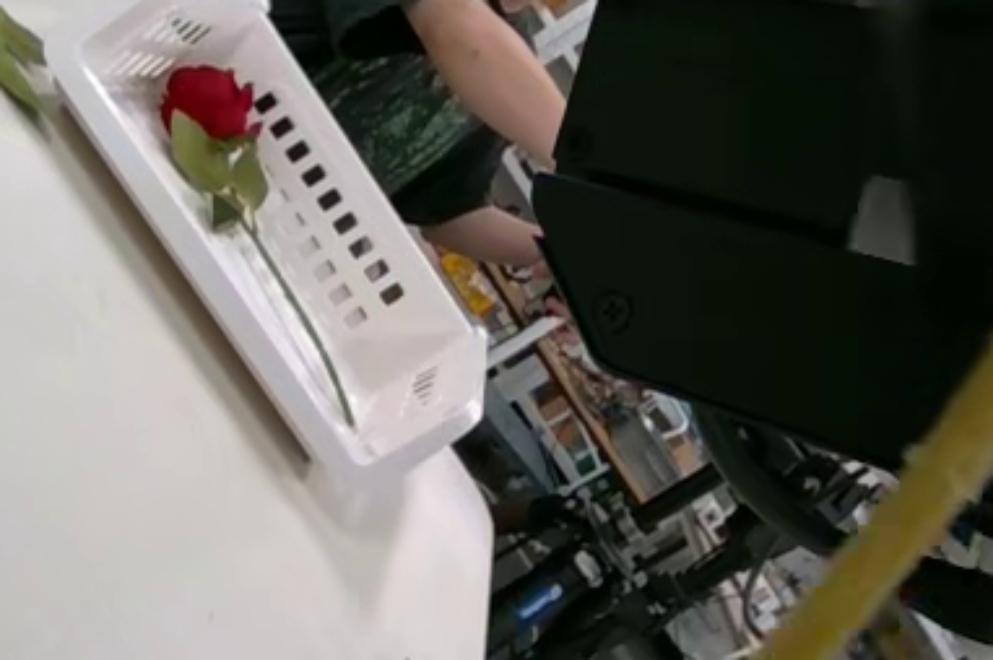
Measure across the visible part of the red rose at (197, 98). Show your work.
Real size ≈ 6.8 cm
Edges: (164, 92), (251, 110)
Size in the image = √((251 - 164)² + (110 - 92)²) = 89 px
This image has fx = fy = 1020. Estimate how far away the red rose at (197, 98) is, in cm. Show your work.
Depth = focal length × real size / size in the image = 1020 × 6.8 / 89 = 77.9 cm
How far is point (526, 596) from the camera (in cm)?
122.7
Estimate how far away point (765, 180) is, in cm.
10.2
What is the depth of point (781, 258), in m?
0.097
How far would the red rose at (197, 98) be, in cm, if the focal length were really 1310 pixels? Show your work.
Depth = focal length × real size / size in the image = 1310 × 6.8 / 89 = 100.1 cm
